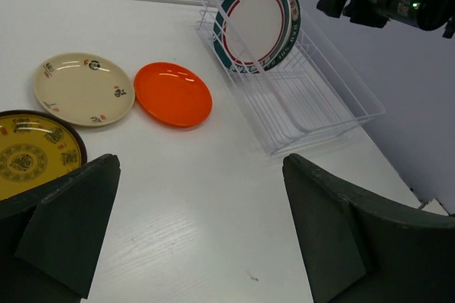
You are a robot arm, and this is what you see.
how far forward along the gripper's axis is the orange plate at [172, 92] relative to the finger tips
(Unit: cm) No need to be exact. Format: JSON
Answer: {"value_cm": 32}
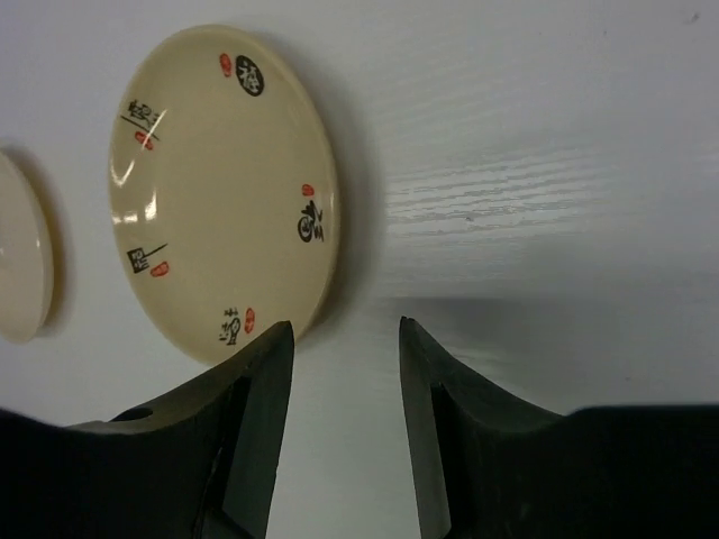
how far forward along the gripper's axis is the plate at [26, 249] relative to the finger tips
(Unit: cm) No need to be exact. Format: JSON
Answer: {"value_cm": 15}
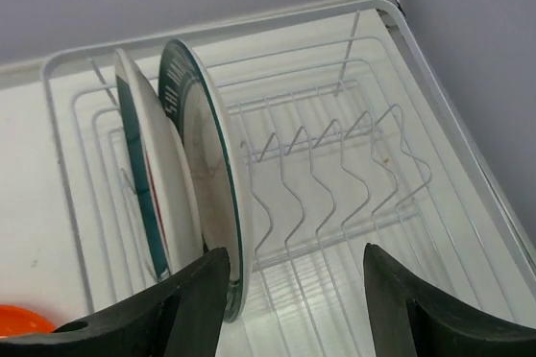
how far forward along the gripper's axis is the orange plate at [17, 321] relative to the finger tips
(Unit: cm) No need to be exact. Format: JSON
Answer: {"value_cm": 5}
